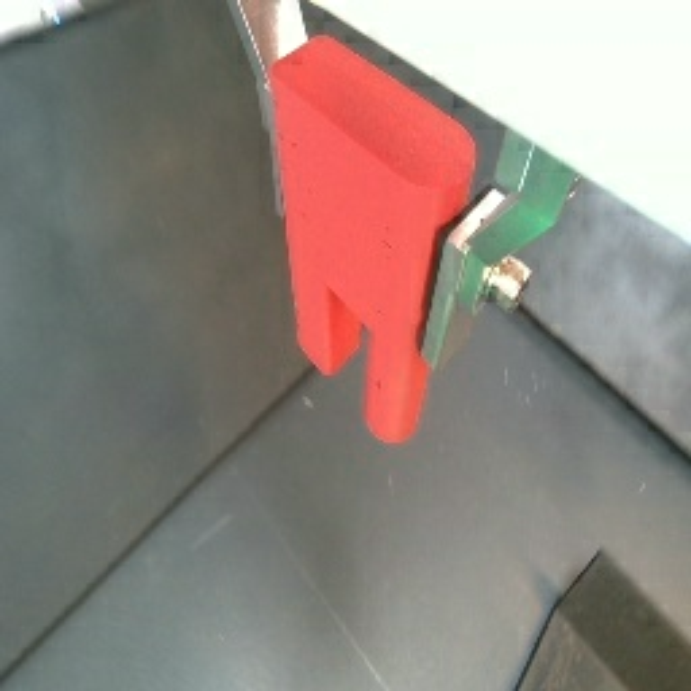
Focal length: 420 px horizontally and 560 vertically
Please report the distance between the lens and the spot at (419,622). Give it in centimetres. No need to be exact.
About 26 cm

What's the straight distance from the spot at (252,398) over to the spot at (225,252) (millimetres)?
About 79 mm

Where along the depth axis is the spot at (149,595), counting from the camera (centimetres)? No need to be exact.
About 26 cm

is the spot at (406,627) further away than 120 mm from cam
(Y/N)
Y

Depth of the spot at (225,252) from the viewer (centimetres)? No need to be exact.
About 28 cm

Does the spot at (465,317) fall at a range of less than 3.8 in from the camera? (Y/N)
N

